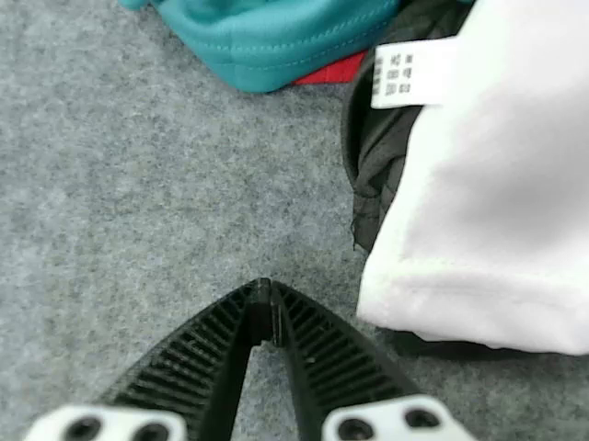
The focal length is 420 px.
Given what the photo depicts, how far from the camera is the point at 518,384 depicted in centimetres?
13.1

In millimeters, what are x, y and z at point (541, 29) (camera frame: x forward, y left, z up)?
(81, -50, 36)

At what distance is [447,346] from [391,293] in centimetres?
4.5

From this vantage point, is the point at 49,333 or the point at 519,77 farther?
the point at 49,333

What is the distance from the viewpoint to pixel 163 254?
0.136m

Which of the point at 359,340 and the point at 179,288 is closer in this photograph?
the point at 359,340

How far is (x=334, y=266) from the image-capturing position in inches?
5.32

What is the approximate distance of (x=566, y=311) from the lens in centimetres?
9.5

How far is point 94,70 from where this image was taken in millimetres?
143

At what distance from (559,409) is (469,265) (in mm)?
73

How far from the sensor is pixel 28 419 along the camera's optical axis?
0.430 feet

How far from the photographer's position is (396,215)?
0.099 metres

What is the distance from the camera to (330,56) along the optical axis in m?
0.131

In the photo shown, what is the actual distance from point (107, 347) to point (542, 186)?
0.423ft

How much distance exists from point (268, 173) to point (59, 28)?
88 millimetres

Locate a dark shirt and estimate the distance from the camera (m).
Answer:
(368,156), 0.108 m

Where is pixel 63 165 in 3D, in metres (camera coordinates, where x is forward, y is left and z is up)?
(0.140, 0.074, 0.017)
